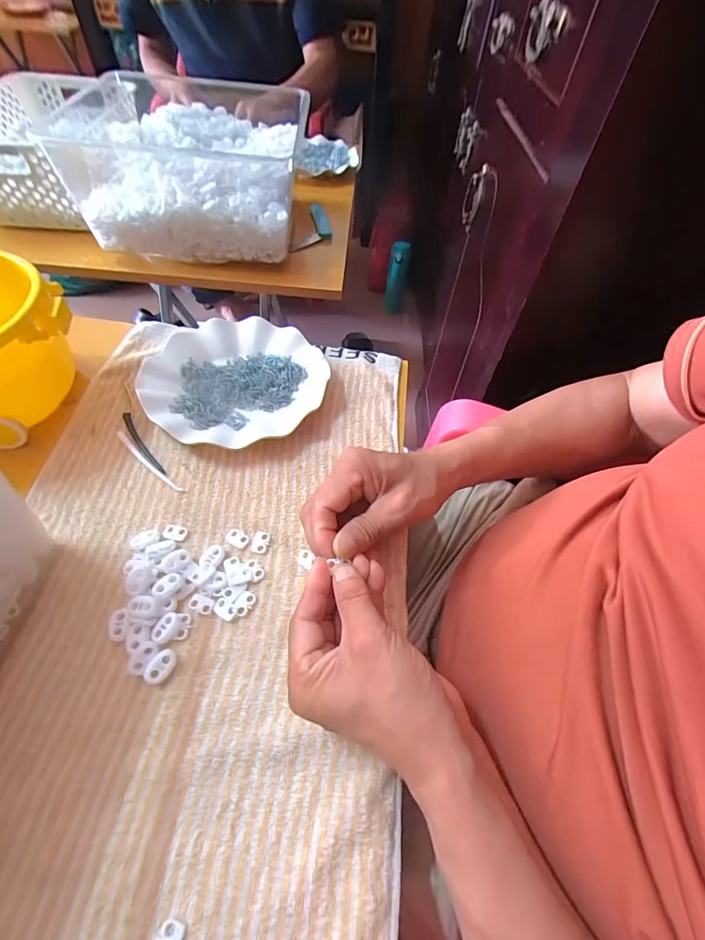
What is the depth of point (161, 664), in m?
0.27
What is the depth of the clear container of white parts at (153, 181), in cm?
58.2
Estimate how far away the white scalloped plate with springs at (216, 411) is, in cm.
42.0
